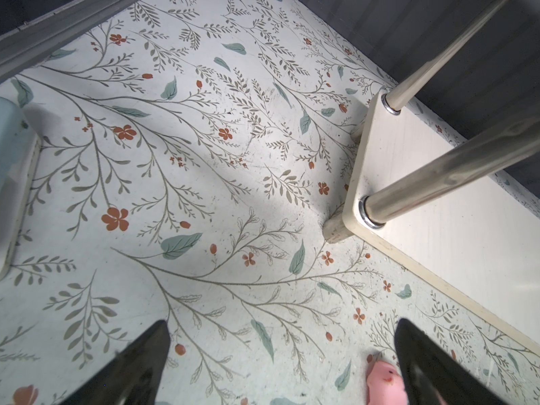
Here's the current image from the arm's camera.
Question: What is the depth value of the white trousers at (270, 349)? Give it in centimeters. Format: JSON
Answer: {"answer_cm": null}

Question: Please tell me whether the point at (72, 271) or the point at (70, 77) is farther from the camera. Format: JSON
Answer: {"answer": "point at (70, 77)"}

